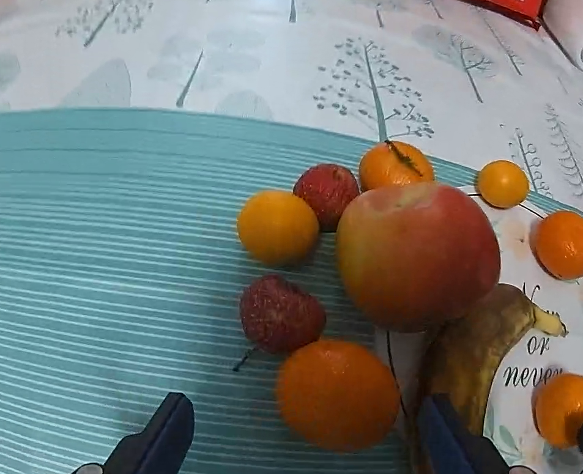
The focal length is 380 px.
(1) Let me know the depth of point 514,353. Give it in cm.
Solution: 17.3
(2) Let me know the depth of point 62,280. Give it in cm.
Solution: 15.3
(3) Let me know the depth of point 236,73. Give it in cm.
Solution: 23.6
